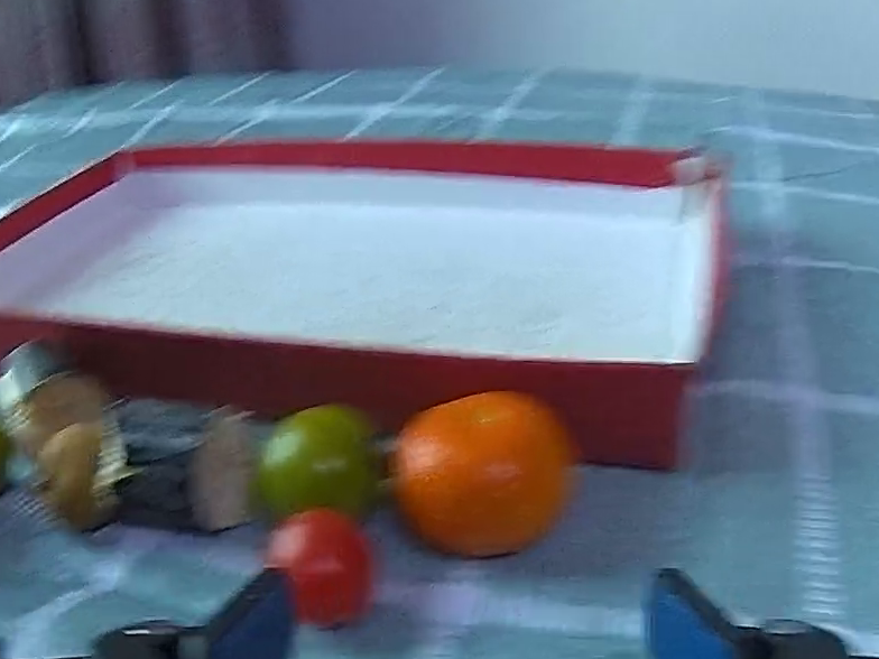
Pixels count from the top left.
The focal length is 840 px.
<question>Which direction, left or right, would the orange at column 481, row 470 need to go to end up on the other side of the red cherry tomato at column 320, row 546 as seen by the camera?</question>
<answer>left</answer>
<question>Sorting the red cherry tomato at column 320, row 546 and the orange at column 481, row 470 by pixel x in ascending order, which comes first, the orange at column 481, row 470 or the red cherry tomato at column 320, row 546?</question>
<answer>the red cherry tomato</answer>
